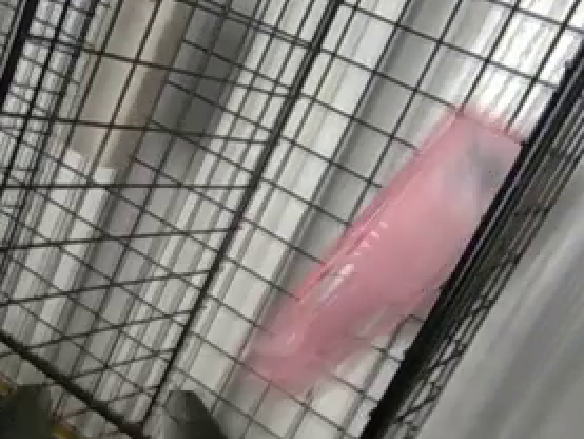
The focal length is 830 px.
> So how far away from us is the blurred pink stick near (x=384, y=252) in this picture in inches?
10.5 in
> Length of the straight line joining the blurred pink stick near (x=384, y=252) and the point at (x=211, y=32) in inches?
3.7 in
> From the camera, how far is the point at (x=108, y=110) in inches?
10.1 in
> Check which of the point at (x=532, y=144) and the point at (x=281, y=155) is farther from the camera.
the point at (x=281, y=155)
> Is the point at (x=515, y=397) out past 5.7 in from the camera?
yes
